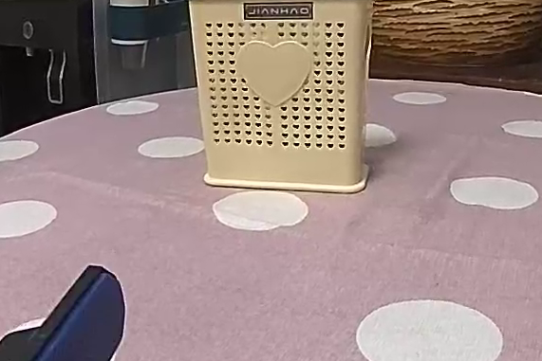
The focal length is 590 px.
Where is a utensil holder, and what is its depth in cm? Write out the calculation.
Location: (284, 62)
Opposite edges: (198, 88), (366, 93)
Size in the image = sqrt((366 - 198)^2 + (93 - 88)^2) = 168 px
True size: about 13.2 cm
Depth = focal length * true size / size in the image = 590 * 13.2 / 168 = 46.4 cm
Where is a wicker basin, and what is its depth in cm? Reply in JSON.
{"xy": [426, 19], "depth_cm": 96.5}
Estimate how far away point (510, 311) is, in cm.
28.7
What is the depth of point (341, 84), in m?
0.437
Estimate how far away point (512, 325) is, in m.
0.276
